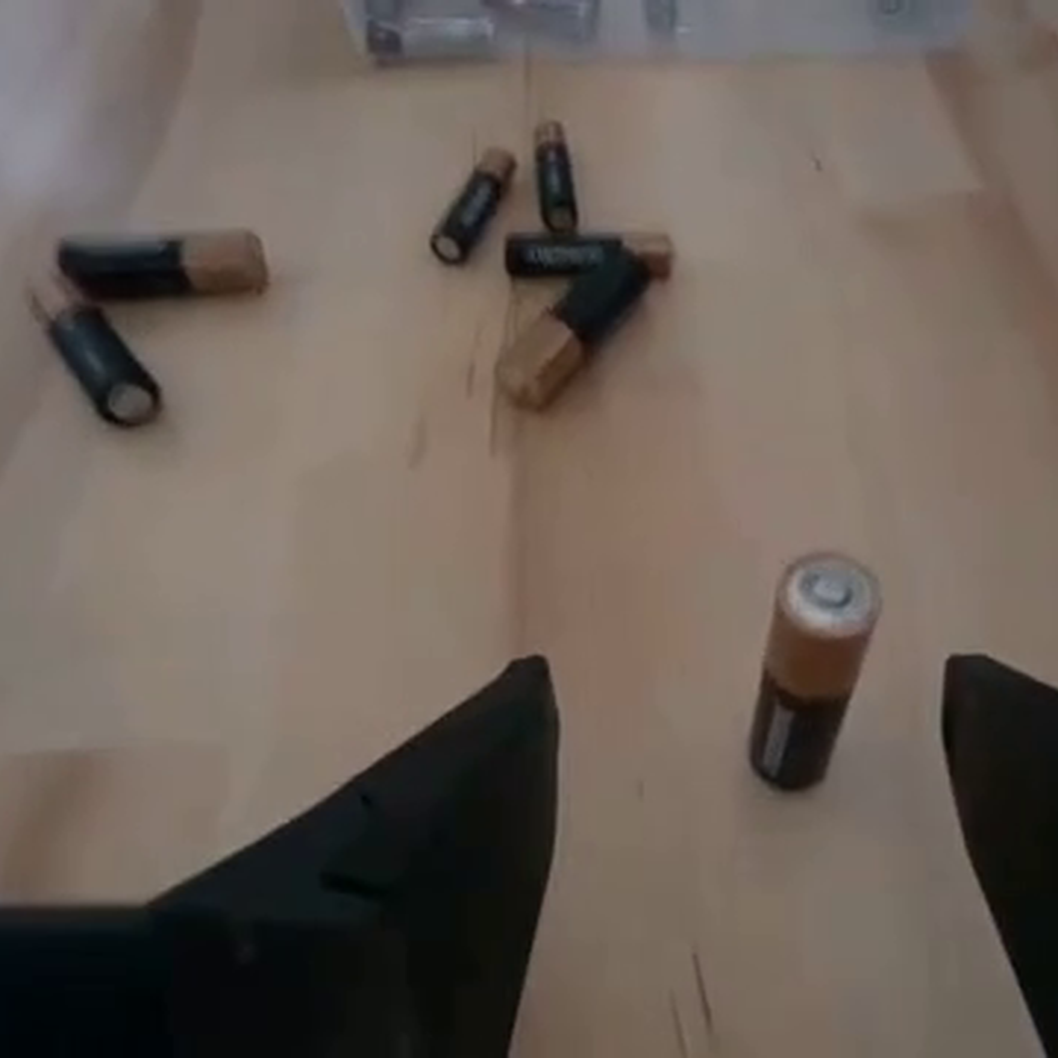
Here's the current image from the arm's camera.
If a tool must reach the small dark battery at (556, 180) from the side facing the black-and-copper battery at (824, 621), is that left or right, from the camera's view?
Right.
If you rotated the image a full 360 degrees, which side of the black-and-copper battery at (824, 621) would the small dark battery at (556, 180) be on, right or left?
Left.
If this image were a map with north pointing down, which of the small copper-and-black cylindrical battery at (477, 204) or the black-and-copper battery at (824, 621) would lie further north?
The black-and-copper battery.
If a grayscale depth render shows close things white and distant things black, which would be whiter, the black-and-copper battery at (824, 621) or the small copper-and-black cylindrical battery at (477, 204)?
The black-and-copper battery.
Would the small dark battery at (556, 180) need a longer hook than the black-and-copper battery at (824, 621) to pull it in to the camera?
Yes.
